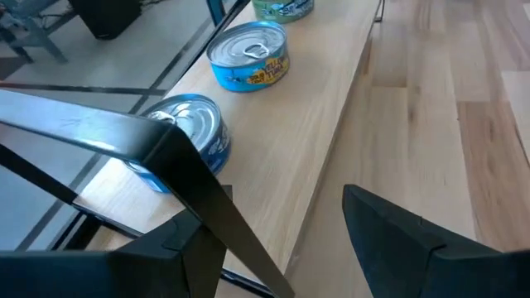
the blue-labelled tuna tin located at x=247, y=54 L/R of the gripper: Left
the blue-labelled tuna tin located at x=247, y=54 vertical misalignment, end effector frame: 5.5 cm up
forward reach from the gripper tips to the blue-labelled tuna tin located at x=247, y=54: 18.6 cm
